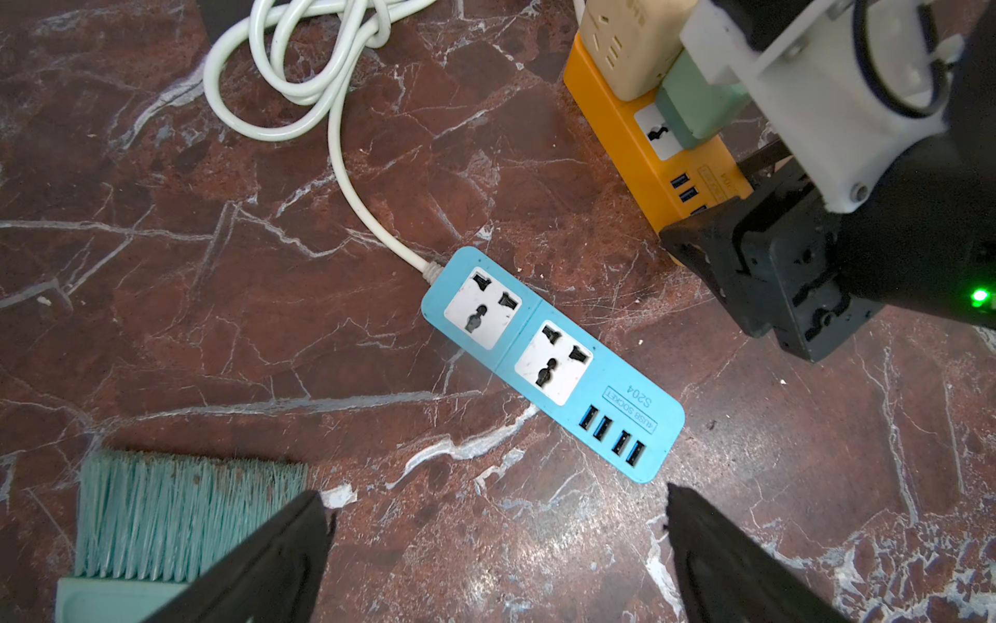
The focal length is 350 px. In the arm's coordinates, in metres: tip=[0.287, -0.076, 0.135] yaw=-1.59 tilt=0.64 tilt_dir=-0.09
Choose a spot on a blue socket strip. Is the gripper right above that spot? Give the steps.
Blue socket strip: at (550, 362)
Going straight down, the gripper lands at: (486, 433)
Offset right in the image ≈ 0.036 m
Offset up in the image ≈ 0.040 m
Image right, in the arm's axes = (cos(yaw), sin(yaw)) = (cos(-1.59), sin(-1.59)) = (-0.019, -1.000)
Image up, in the arm's axes = (-sin(yaw), cos(yaw)) = (1.000, -0.019)
Move = offset right * image right + offset up * image up = 0.036 * (-0.019, -1.000) + 0.040 * (1.000, -0.019) = (0.039, -0.037) m
New position = tip + move = (0.287, -0.076) + (0.039, -0.037) = (0.326, -0.113) m
Length of the move = sqrt(0.039^2 + (-0.037)^2) = 0.054 m
Lined up (within 0.02 m)? 0.054 >= 0.02, so no
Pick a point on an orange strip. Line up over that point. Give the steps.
Orange strip: at (636, 145)
Going straight down, the gripper lands at: (486, 433)
Offset right in the image ≈ 0.095 m
Offset up in the image ≈ 0.165 m
Image right, in the arm's axes = (cos(yaw), sin(yaw)) = (cos(-1.59), sin(-1.59)) = (-0.019, -1.000)
Image up, in the arm's axes = (-sin(yaw), cos(yaw)) = (1.000, -0.019)
Move = offset right * image right + offset up * image up = 0.095 * (-0.019, -1.000) + 0.165 * (1.000, -0.019) = (0.163, -0.098) m
New position = tip + move = (0.287, -0.076) + (0.163, -0.098) = (0.450, -0.174) m
Length of the move = sqrt(0.163^2 + (-0.098)^2) = 0.190 m
Lined up before the move (within 0.02 m)? 0.190 >= 0.02, so no
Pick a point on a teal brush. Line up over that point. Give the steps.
Teal brush: at (178, 512)
Going straight down, the gripper lands at: (486, 433)
Offset right in the image ≈ -0.173 m
Offset up in the image ≈ -0.036 m
Image right, in the arm's axes = (cos(yaw), sin(yaw)) = (cos(-1.59), sin(-1.59)) = (-0.019, -1.000)
Image up, in the arm's axes = (-sin(yaw), cos(yaw)) = (1.000, -0.019)
Move = offset right * image right + offset up * image up = -0.173 * (-0.019, -1.000) + (-0.036) * (1.000, -0.019) = (-0.033, 0.174) m
New position = tip + move = (0.287, -0.076) + (-0.033, 0.174) = (0.254, 0.098) m
Length of the move = sqrt((-0.033)^2 + 0.174^2) = 0.177 m
Lined up before the move (within 0.02 m)? 0.177 >= 0.02, so no
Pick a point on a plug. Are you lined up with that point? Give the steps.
Plug: at (695, 103)
Going straight down, the gripper lands at: (486, 433)
Offset right in the image ≈ 0.118 m
Offset up in the image ≈ 0.173 m
Image right, in the arm's axes = (cos(yaw), sin(yaw)) = (cos(-1.59), sin(-1.59)) = (-0.019, -1.000)
Image up, in the arm's axes = (-sin(yaw), cos(yaw)) = (1.000, -0.019)
Move = offset right * image right + offset up * image up = 0.118 * (-0.019, -1.000) + 0.173 * (1.000, -0.019) = (0.171, -0.121) m
New position = tip + move = (0.287, -0.076) + (0.171, -0.121) = (0.458, -0.197) m
Length of the move = sqrt(0.171^2 + (-0.121)^2) = 0.209 m
Lined up (within 0.02 m)? 0.209 >= 0.02, so no
